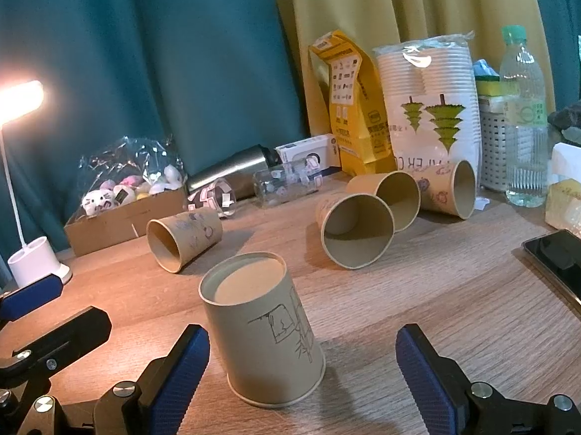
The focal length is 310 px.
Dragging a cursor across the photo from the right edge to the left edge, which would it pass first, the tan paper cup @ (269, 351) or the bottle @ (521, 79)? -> the bottle
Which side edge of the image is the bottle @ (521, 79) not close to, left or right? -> left
